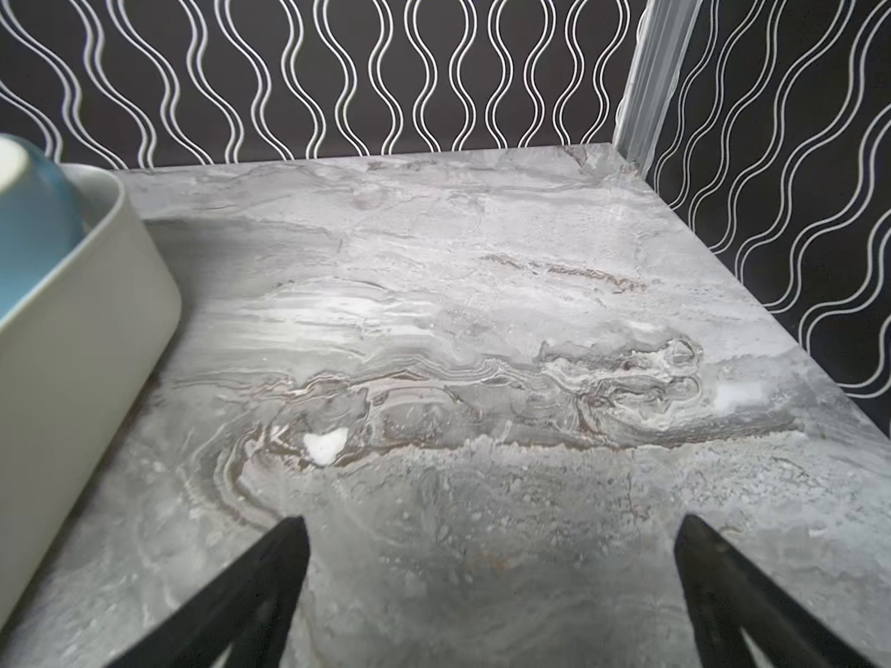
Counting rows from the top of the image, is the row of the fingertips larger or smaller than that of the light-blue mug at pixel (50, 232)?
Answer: Larger.
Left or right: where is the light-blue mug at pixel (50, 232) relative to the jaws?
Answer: Left.
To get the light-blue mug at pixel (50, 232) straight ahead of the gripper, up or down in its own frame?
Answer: Up.
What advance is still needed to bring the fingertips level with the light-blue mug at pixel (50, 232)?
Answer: About 8.9 cm.
